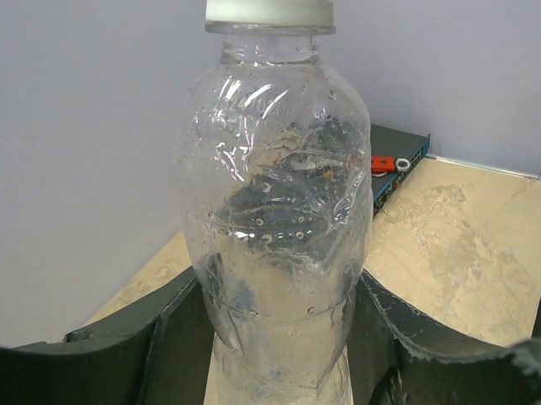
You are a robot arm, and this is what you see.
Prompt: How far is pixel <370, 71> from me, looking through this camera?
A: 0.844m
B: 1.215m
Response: A

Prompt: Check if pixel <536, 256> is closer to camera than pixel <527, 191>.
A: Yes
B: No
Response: A

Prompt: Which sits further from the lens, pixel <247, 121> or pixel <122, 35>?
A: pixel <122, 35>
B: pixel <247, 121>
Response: A

